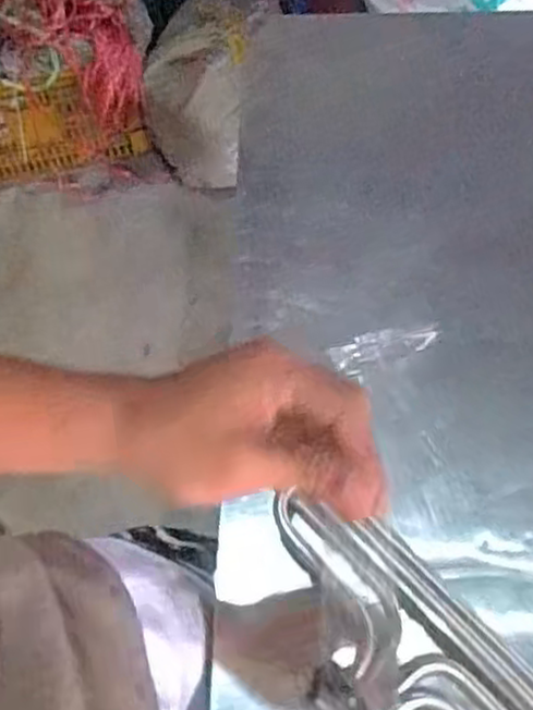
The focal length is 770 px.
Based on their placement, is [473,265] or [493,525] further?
[473,265]

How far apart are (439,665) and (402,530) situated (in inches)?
3.96

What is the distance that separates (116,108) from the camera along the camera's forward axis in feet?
5.357

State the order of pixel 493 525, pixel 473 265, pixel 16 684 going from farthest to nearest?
pixel 473 265, pixel 493 525, pixel 16 684

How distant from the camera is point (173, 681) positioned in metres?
0.590

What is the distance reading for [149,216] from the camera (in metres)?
1.694

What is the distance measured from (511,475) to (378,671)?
19.1 centimetres

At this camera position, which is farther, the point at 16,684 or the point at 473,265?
the point at 473,265

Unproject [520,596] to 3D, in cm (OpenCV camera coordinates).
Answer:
(19.2, 17.3, 65.6)

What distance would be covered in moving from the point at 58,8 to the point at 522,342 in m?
1.265

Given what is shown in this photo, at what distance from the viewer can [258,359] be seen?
0.369 meters

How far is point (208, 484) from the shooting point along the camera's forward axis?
36.1 centimetres

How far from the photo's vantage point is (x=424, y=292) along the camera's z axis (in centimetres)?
75.9

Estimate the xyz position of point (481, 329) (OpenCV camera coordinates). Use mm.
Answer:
(199, -30, 741)

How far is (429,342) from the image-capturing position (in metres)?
0.740

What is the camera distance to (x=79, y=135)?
1738 mm

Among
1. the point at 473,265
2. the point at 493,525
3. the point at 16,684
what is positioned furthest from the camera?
the point at 473,265

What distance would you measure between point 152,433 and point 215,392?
1.43 inches

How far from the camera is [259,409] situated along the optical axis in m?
0.362

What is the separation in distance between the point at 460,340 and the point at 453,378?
0.037 metres

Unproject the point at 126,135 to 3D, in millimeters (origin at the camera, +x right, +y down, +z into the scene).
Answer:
(-329, -517, 1735)

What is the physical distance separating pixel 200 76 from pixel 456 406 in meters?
1.092
